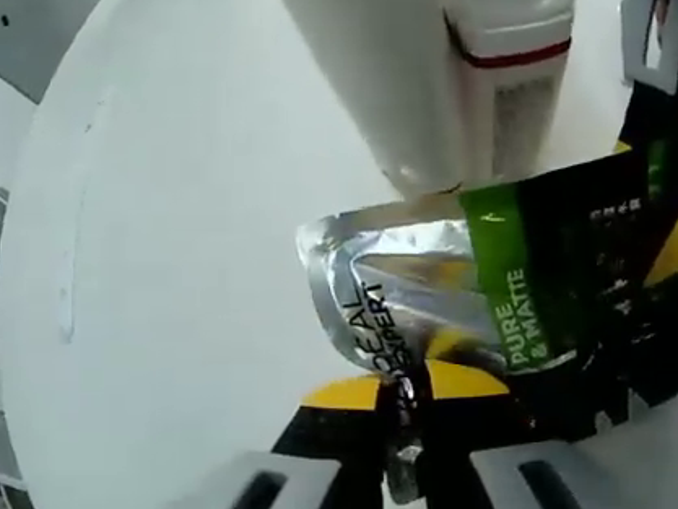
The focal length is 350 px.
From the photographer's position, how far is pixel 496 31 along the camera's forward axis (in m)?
0.053

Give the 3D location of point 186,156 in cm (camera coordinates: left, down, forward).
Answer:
(10.8, -6.3, 21.6)

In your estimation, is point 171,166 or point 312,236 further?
point 171,166

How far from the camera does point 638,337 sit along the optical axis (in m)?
0.090

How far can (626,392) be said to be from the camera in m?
0.091

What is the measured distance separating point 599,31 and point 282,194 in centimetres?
20.2

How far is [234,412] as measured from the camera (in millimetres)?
162

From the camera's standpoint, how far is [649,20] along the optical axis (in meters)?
0.053

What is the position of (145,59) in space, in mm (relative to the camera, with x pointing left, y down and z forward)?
(234, -207, 302)

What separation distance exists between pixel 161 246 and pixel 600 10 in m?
0.316

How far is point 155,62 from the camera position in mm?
285

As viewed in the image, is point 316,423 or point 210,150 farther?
point 210,150

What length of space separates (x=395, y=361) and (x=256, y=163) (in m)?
0.130

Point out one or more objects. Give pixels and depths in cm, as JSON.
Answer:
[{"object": "white table", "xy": [161, 306], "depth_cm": 19.6}, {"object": "flat foil sachet", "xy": [521, 288], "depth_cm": 10.3}]

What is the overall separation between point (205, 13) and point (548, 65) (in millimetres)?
349

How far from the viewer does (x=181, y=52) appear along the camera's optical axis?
0.265 metres

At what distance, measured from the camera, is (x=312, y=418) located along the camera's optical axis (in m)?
0.081
